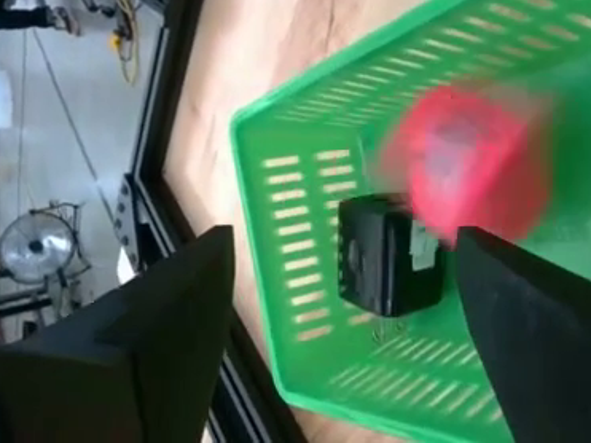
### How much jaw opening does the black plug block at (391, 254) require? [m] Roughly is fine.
0.04 m

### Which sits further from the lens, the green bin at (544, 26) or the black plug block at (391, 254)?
the black plug block

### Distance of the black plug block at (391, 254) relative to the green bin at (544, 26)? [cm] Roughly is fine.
9 cm

